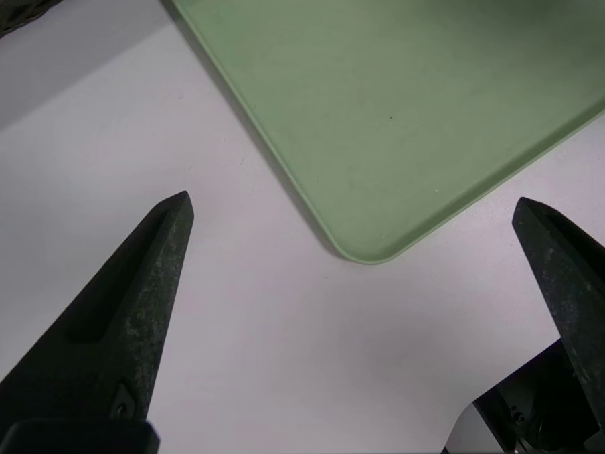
| depth of the spot at pixel [144, 277] | 89 mm |
| the spot at pixel [67, 384] depth (from camera) | 69 mm |
| real distance the spot at pixel [144, 277] to the spot at pixel [498, 399] | 493 mm |
| front-most of the spot at pixel [450, 187], the spot at pixel [498, 399] | The spot at pixel [450, 187] |
